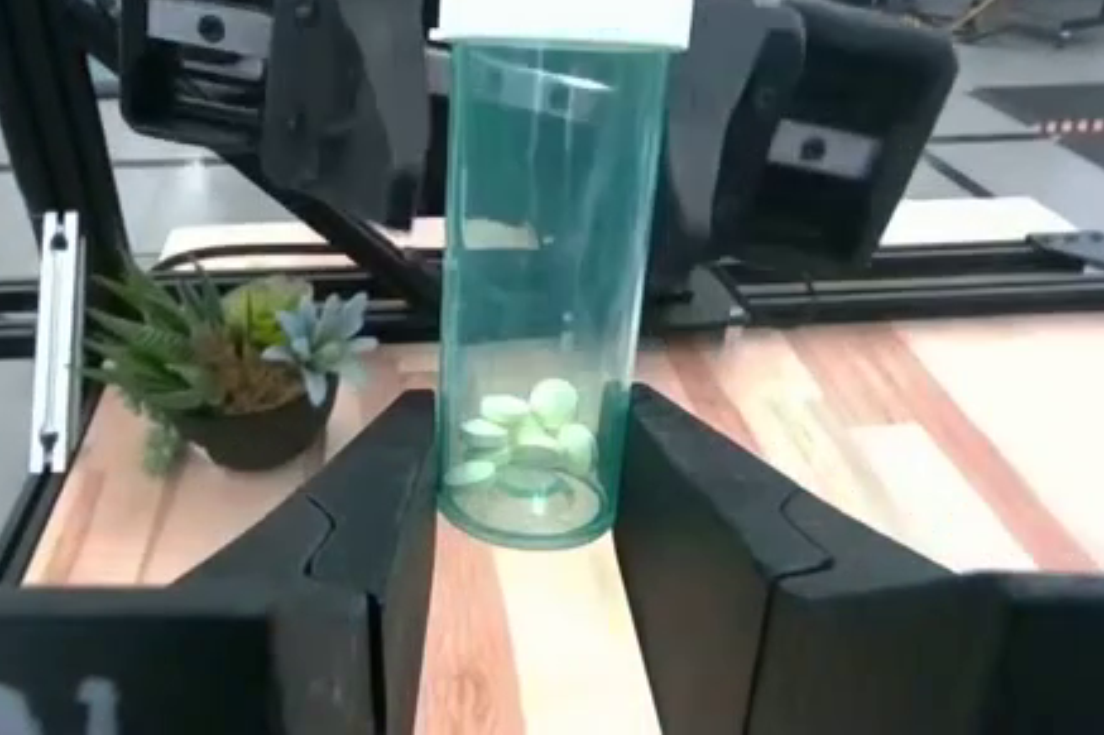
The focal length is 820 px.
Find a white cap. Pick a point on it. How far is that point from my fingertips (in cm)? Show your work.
Where the fingertips would meet: at (518, 423), depth ≈ 10.9 cm
White cap: at (564, 6), depth ≈ 8.3 cm
Ahead = object depth - fingertip depth = 8.3 - 10.9 = -2.6 cm
Right of the fingertips ≈ 0.2 cm
Down from the fingertips ≈ -4.7 cm
Straight-line distance = √(ahead² + right² + down²) = √((-2.6)² + 0.2² + (-4.7)²) = 5.4 cm
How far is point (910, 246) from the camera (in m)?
0.628
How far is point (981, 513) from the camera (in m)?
0.427
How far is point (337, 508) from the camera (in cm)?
7.1
